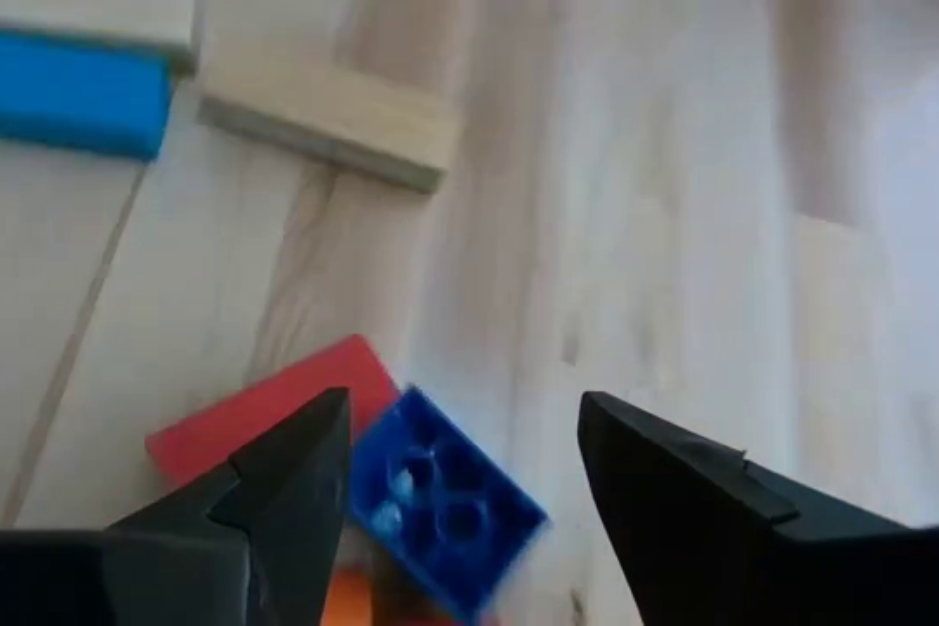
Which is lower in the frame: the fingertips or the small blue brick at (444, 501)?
the small blue brick at (444, 501)
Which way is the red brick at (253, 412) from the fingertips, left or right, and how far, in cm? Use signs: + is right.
-5.0
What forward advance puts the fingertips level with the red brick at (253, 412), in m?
0.023
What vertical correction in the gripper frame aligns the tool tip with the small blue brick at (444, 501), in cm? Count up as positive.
-3.2
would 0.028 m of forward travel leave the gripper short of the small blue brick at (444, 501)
no
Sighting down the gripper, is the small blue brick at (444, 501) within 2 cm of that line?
no
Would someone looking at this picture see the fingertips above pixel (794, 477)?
yes
